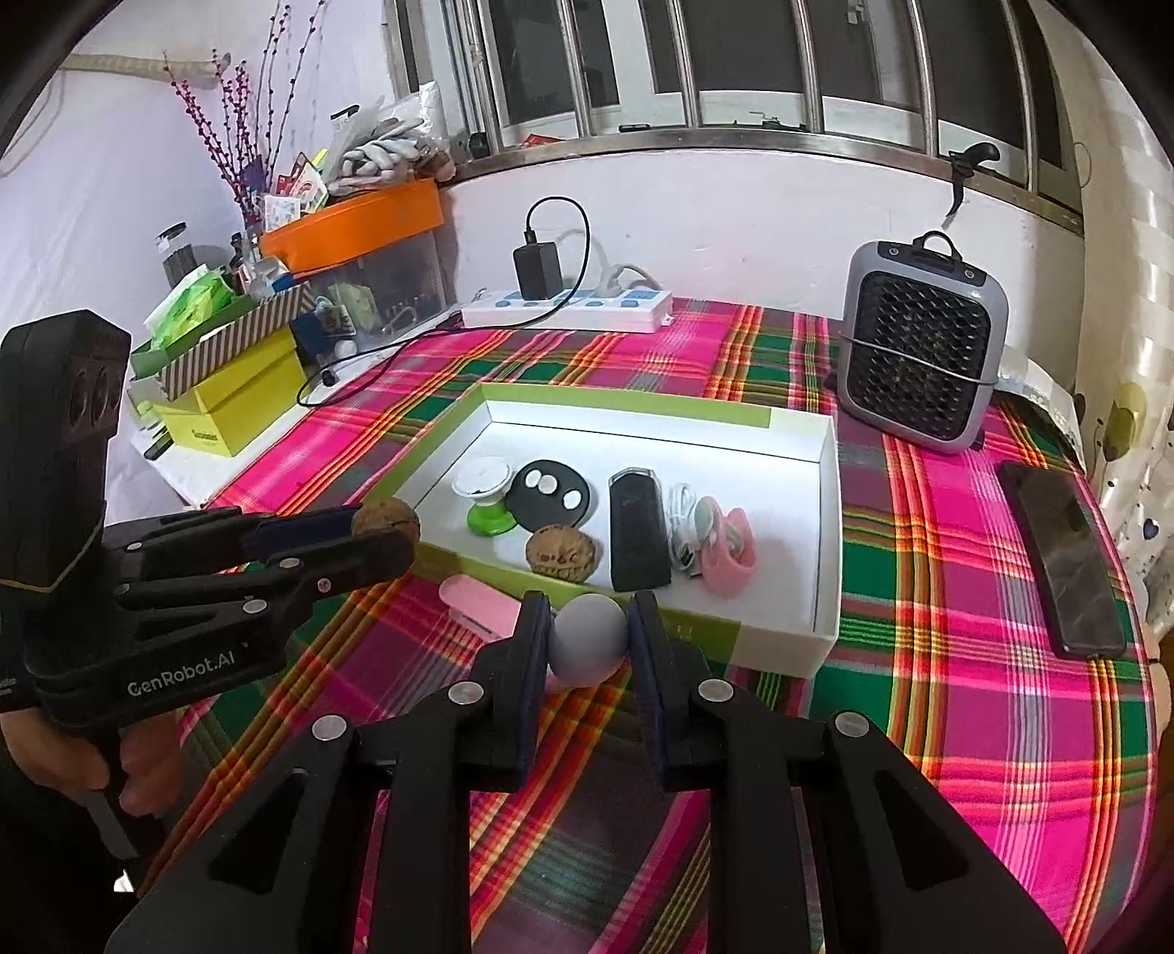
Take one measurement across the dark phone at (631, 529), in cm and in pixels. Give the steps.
Actual size ≈ 2.6 cm
Endpoints: (611, 531), (665, 528)
Size in the image = sqrt((665 - 611)^2 + (531 - 528)^2) = 54 px
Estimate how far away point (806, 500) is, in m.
0.233
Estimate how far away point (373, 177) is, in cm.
40.5
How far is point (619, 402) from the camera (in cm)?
28.3
